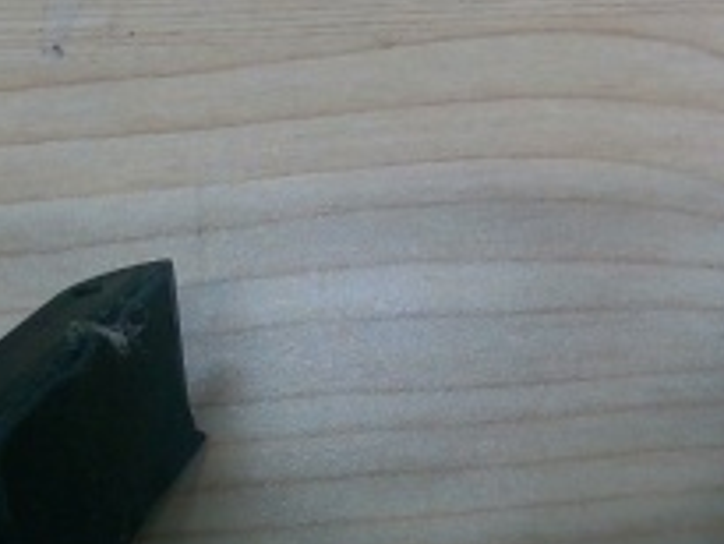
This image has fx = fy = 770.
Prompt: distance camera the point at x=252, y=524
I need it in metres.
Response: Approx. 0.10 m.

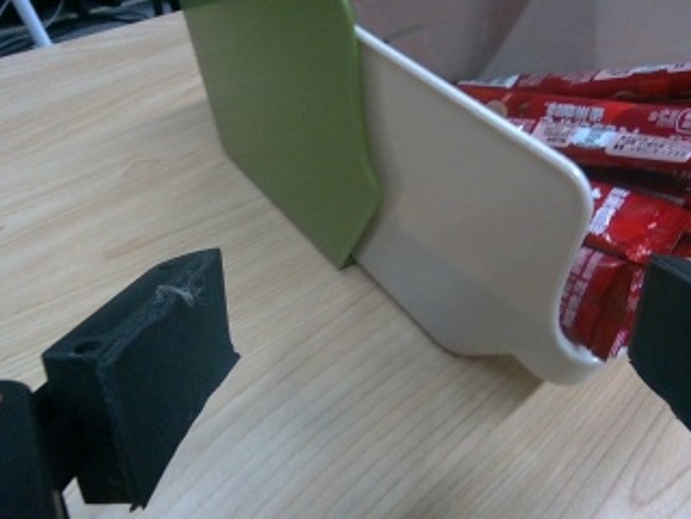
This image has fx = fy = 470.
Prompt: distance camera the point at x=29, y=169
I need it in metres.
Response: Approx. 0.29 m.

